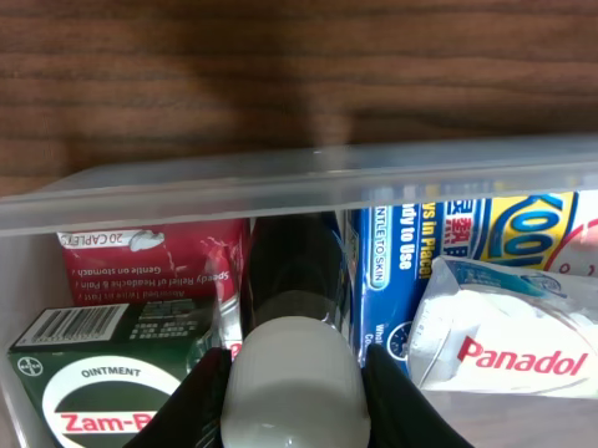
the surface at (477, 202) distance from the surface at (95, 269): 0.140 meters
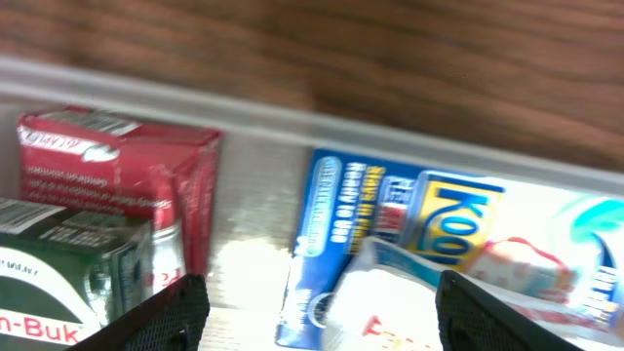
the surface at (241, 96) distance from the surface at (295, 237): 0.072 meters
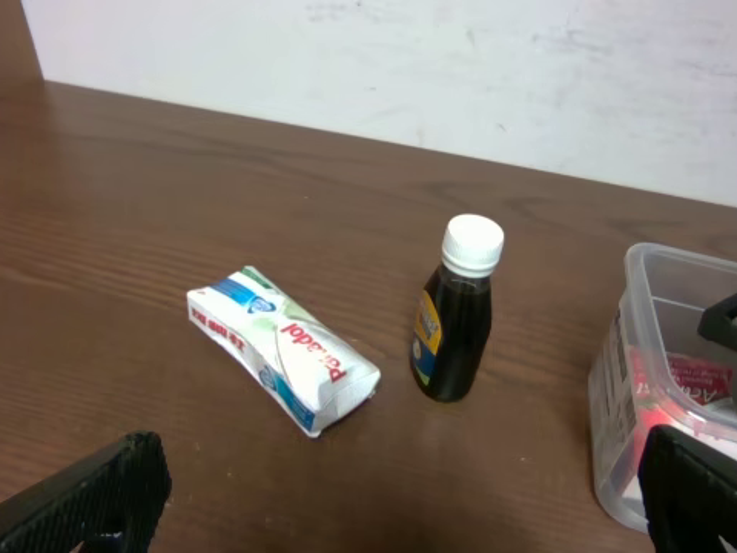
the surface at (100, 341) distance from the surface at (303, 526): 0.176 meters
